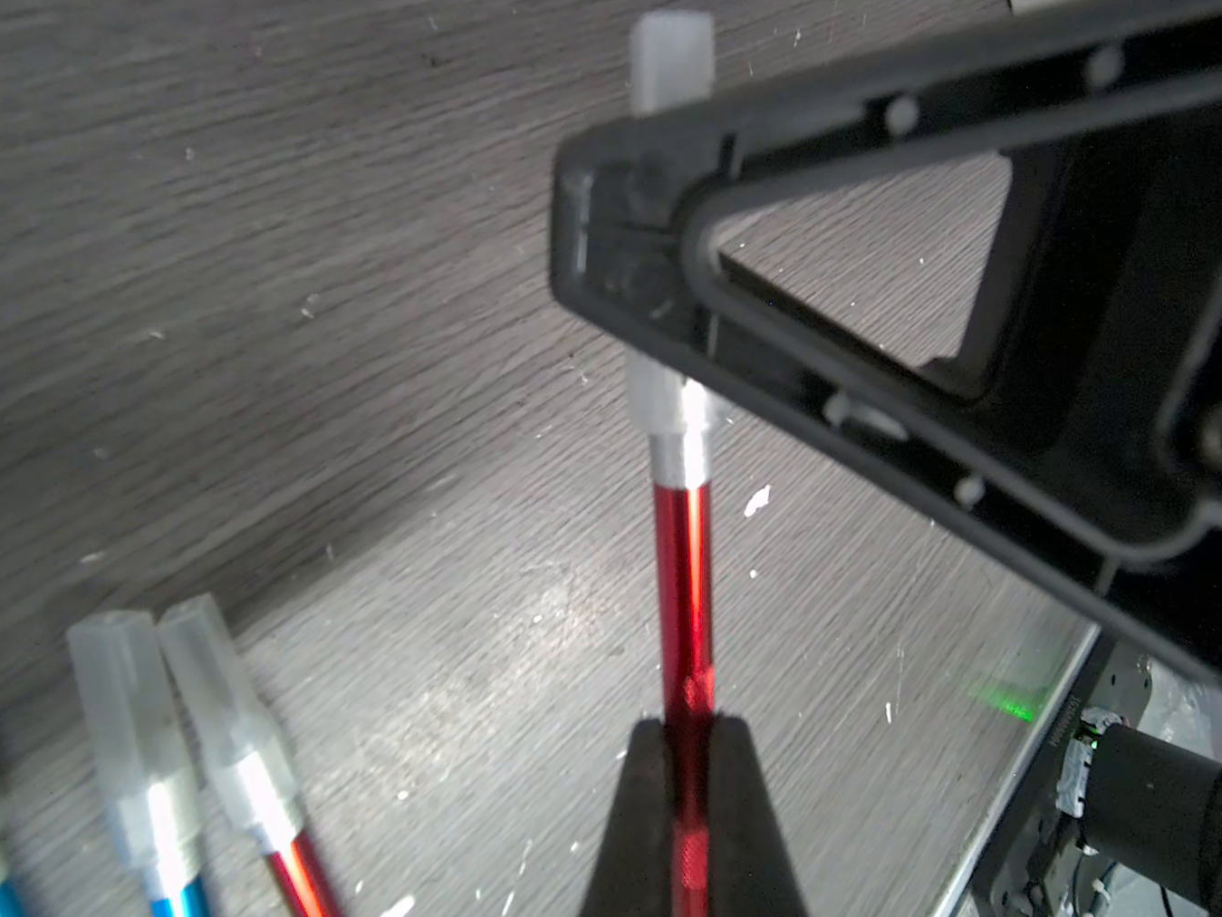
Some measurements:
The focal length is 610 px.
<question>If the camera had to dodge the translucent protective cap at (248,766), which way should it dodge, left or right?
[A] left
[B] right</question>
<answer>B</answer>
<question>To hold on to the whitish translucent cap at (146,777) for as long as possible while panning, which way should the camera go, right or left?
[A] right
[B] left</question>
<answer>B</answer>
